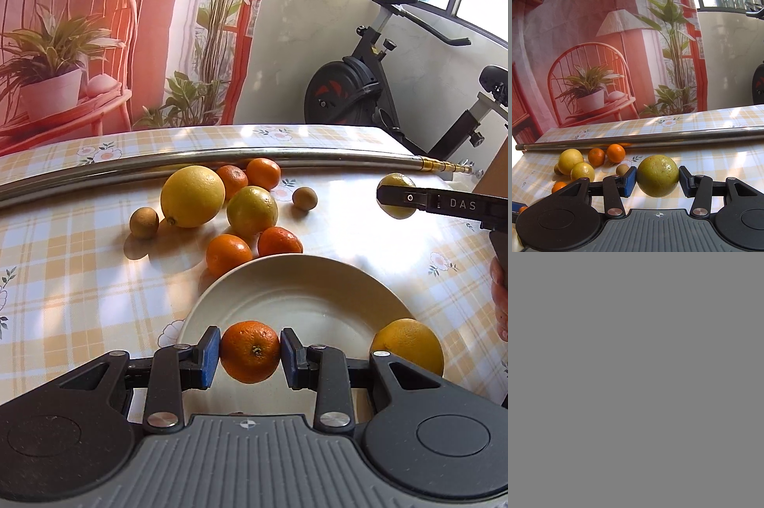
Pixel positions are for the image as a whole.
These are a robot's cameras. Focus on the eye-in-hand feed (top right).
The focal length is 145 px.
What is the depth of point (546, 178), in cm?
26.3
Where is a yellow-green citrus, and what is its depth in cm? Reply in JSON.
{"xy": [658, 175], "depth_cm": 12.1}
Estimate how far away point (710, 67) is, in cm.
109.9
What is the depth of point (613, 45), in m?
0.551
